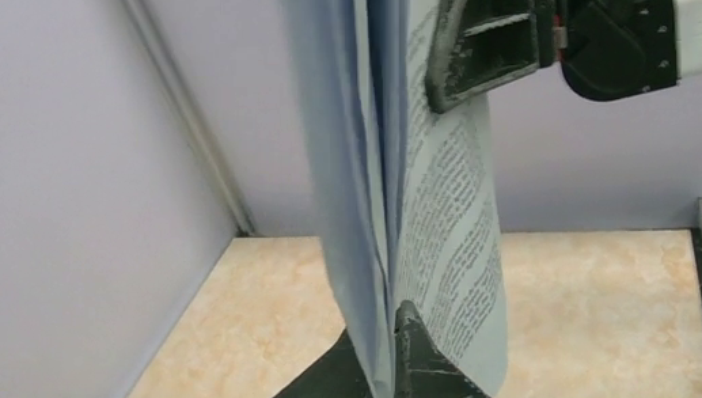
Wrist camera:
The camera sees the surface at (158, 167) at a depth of 90.6 cm.
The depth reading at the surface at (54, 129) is 74.9 cm.
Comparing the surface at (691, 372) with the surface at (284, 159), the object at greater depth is the surface at (284, 159).
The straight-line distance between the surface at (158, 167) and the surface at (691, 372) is 75.7 cm.
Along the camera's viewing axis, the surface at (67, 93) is 76.9 cm out.
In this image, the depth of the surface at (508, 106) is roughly 78.9 cm.
